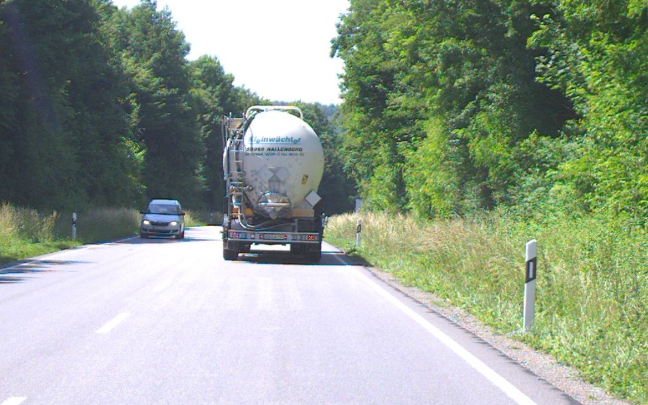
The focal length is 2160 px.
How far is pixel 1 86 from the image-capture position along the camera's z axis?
261 ft

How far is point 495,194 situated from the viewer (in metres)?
71.1

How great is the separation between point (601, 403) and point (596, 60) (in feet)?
108

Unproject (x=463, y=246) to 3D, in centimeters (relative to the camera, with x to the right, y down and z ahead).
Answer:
(262, 83, 4045)

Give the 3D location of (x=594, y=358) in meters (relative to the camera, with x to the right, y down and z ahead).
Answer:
(2.56, 1.47, 20.45)

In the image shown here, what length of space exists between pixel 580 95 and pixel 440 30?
11382 mm

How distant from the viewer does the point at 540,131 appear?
192ft

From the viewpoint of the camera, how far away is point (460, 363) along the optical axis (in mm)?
19722

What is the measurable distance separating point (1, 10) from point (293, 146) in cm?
2699

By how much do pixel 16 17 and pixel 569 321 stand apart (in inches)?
2088

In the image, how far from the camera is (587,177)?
45.1 metres

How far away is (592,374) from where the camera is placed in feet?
64.0

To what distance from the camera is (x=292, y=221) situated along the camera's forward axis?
52.8 metres

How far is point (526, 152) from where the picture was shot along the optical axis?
6042 cm

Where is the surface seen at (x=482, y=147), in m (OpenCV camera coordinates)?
(5.02, -1.73, 68.45)

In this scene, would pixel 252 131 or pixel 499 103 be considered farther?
pixel 499 103

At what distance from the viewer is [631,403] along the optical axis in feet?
54.5

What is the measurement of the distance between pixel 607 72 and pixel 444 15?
22880mm

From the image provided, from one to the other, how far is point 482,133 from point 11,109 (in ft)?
62.8
